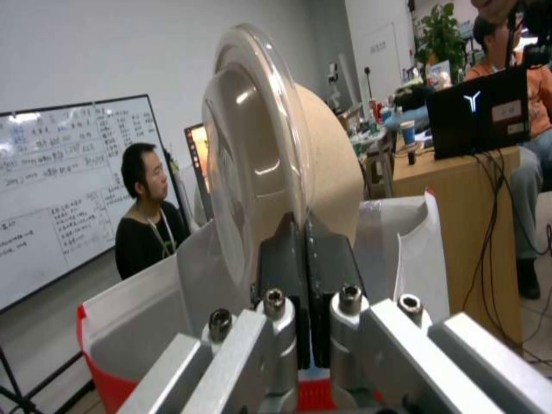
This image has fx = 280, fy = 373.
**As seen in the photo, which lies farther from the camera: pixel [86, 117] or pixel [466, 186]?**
pixel [86, 117]

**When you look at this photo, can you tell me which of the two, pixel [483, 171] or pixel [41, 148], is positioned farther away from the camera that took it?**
pixel [41, 148]

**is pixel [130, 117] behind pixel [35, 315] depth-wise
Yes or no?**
yes

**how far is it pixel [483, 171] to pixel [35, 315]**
2.88 m

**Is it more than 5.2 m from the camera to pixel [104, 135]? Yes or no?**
no

